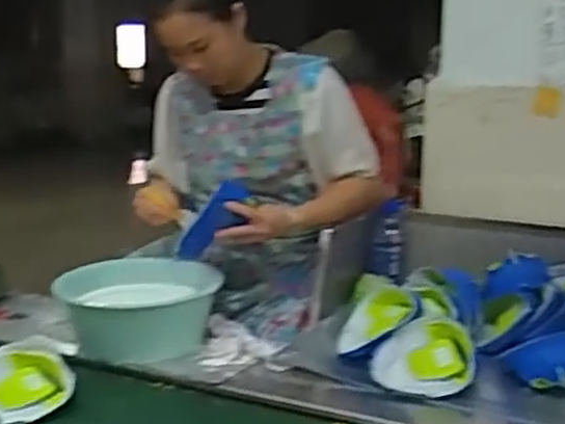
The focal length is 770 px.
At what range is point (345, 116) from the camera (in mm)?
1633

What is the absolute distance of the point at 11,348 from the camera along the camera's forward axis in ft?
4.316

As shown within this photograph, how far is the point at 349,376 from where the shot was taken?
133.2 cm

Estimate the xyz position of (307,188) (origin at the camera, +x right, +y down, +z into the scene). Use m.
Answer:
(0.054, -0.050, 1.649)

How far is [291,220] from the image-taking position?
1.528m

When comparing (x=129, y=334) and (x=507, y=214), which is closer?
(x=129, y=334)

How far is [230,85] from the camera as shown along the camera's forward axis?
5.165 ft

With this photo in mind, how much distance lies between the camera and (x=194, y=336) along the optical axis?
1523 mm

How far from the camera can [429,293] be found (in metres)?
1.488

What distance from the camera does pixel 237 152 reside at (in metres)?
1.604

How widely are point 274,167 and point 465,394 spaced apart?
1.999 ft

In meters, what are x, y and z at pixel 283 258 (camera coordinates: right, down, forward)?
(0.001, 0.099, 1.647)

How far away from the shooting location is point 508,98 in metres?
1.779

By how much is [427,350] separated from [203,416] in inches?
15.56

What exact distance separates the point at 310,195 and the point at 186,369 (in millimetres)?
469

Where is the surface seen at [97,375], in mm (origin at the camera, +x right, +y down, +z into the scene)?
(-333, 294, 1393)

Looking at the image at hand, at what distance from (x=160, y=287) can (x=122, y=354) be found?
0.175 m

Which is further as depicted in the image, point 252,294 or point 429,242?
point 429,242

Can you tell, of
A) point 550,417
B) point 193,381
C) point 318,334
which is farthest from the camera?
point 318,334

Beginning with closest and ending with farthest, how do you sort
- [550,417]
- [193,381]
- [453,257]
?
1. [550,417]
2. [193,381]
3. [453,257]

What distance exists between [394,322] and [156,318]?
0.459 meters

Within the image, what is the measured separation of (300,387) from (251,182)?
47.2 cm

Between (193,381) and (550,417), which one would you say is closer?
(550,417)
